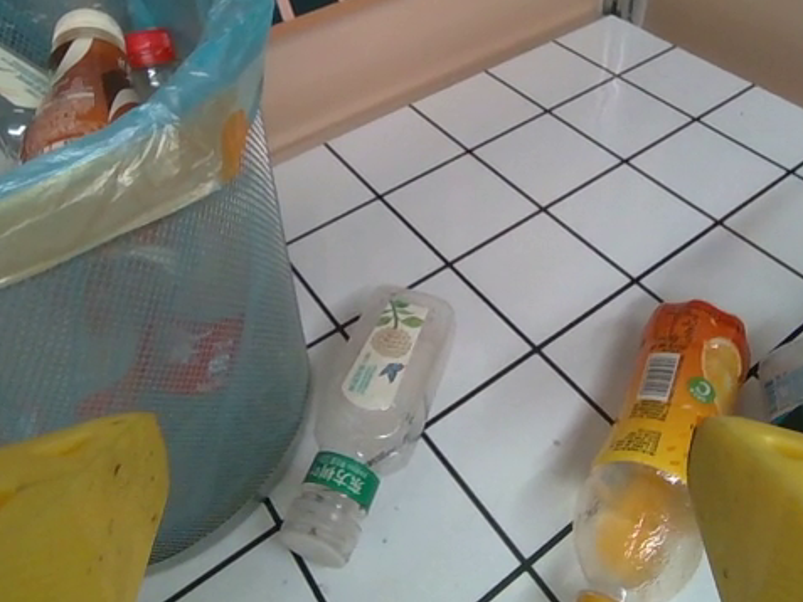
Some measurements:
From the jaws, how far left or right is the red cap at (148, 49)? Left: 14.5 cm.
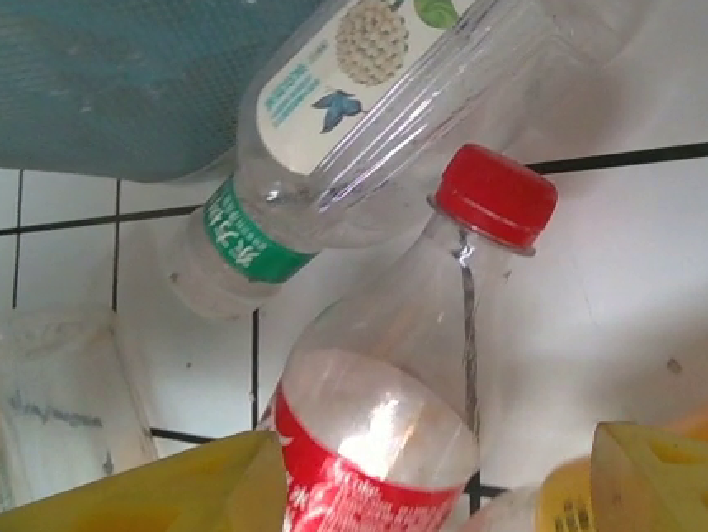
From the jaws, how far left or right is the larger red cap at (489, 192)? Right: 1.5 cm.
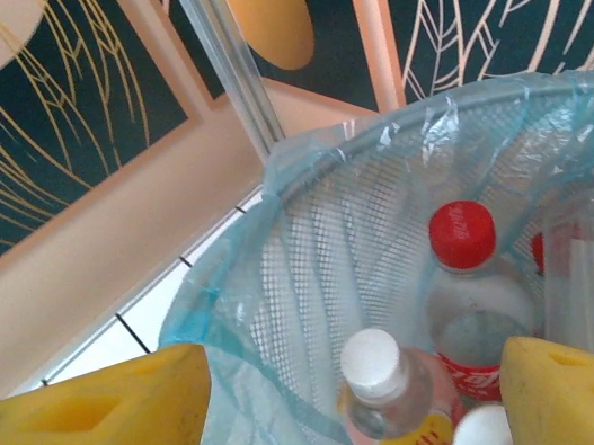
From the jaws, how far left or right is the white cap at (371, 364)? Right: 1.1 cm.
